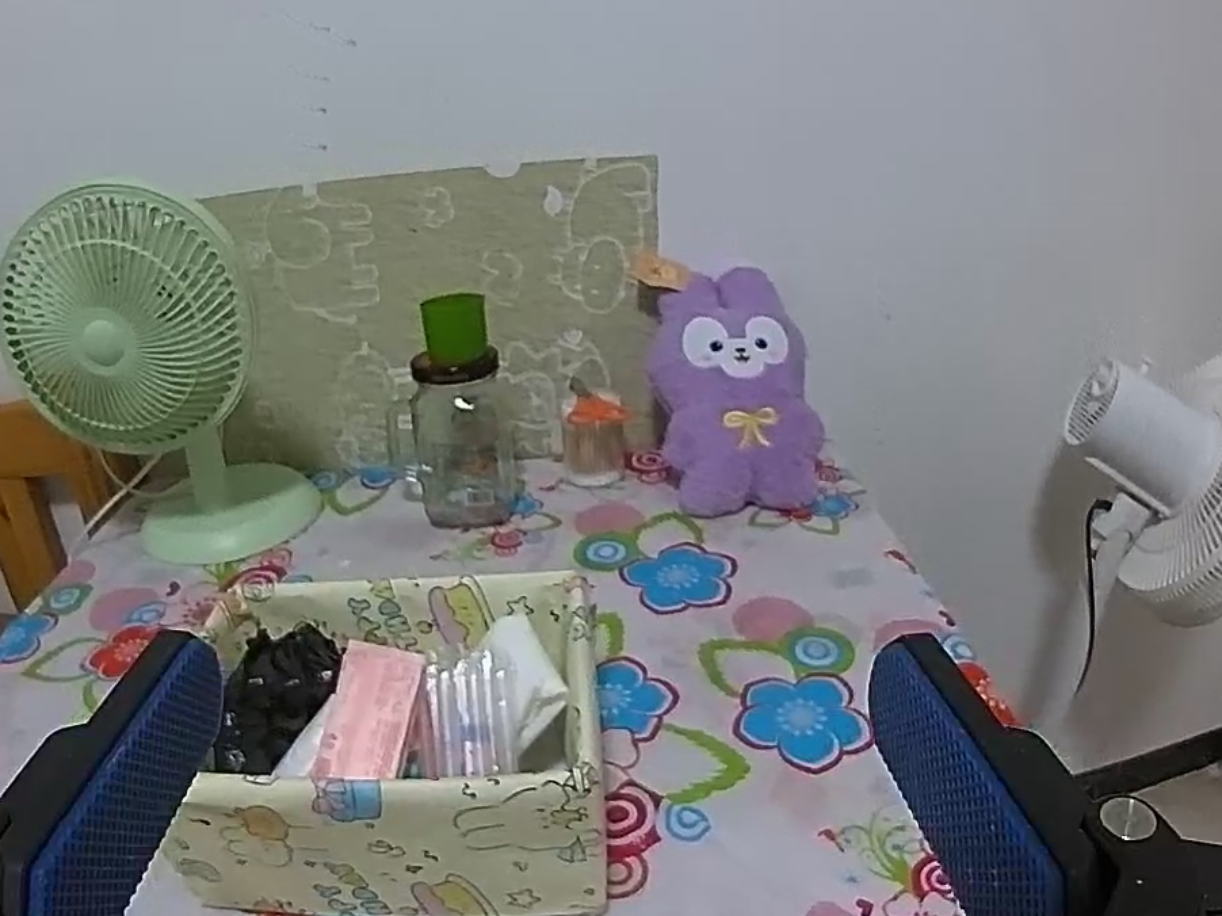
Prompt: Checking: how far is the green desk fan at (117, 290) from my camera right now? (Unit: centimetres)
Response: 53.7 centimetres

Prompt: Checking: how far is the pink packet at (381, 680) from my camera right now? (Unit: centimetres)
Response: 36.0 centimetres

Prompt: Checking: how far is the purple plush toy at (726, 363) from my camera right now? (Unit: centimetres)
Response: 68.0 centimetres

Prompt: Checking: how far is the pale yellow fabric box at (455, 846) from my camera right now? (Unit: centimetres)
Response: 29.6 centimetres

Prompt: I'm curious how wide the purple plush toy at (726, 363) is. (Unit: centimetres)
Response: 11.9 centimetres

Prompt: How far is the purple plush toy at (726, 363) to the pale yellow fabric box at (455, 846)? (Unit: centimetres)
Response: 47.5 centimetres

